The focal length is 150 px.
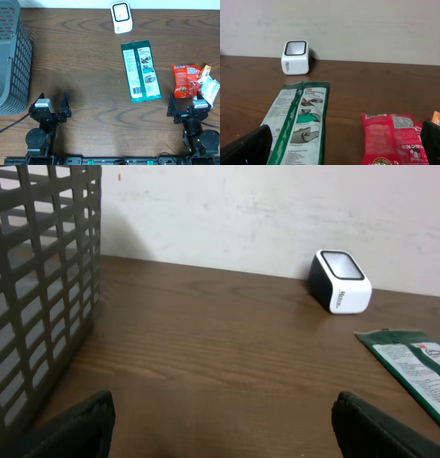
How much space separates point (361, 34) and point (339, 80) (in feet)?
0.65

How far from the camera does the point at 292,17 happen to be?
557mm

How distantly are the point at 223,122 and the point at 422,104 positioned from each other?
472mm

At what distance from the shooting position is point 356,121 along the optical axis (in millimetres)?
327

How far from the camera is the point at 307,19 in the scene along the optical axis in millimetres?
548

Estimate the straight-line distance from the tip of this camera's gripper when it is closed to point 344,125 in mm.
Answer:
232

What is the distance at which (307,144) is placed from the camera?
27.0 centimetres

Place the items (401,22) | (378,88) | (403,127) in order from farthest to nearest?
(401,22)
(378,88)
(403,127)

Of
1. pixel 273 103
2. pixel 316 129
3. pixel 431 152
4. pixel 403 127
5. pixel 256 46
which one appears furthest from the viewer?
pixel 256 46

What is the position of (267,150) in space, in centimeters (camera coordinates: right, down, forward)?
(-3.8, 4.1, 9.3)

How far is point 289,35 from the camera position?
59.4cm

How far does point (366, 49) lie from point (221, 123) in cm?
48.4

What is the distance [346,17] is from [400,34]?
0.20 meters

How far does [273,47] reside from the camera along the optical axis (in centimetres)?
63.7

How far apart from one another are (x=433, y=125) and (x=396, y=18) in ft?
1.64

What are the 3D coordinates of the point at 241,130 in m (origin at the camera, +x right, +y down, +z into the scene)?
(-0.183, 0.100, 0.325)

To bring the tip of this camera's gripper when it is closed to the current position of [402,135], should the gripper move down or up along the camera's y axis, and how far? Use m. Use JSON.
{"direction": "down", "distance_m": 0.057}

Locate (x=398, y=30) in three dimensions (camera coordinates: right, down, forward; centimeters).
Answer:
(24.2, -18.6, 50.2)

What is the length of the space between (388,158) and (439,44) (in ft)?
1.61

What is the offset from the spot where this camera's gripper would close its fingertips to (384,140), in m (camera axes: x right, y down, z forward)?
(0.084, 0.064, 0.147)

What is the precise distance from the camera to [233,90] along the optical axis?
45.7 centimetres

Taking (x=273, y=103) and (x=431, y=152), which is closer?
(x=431, y=152)

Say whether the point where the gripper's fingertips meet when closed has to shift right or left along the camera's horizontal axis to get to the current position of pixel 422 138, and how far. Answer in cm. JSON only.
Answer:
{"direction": "right", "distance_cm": 5.1}

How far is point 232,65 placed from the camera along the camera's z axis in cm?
60.9

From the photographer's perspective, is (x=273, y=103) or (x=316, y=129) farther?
(x=273, y=103)

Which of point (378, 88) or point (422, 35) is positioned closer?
point (378, 88)

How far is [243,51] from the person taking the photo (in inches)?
26.73
